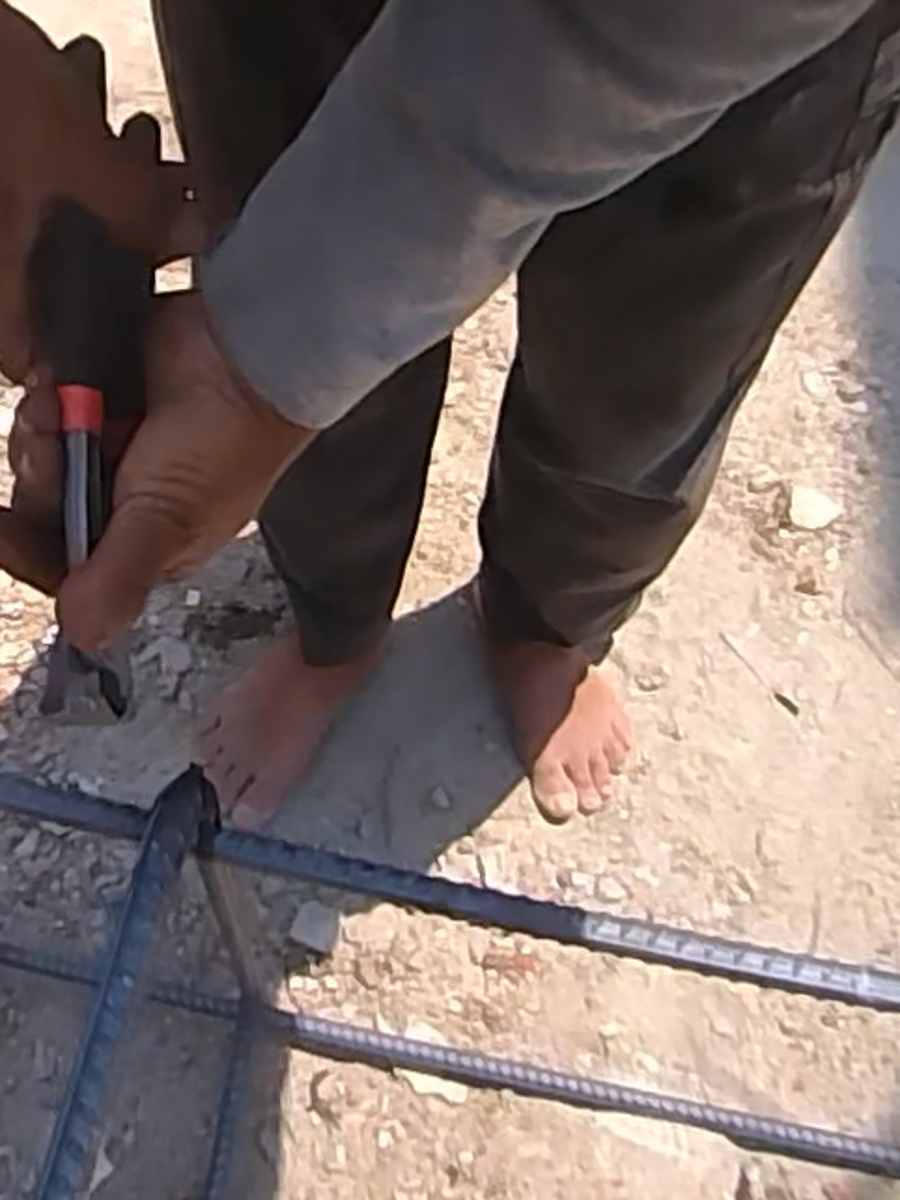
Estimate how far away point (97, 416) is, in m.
0.347
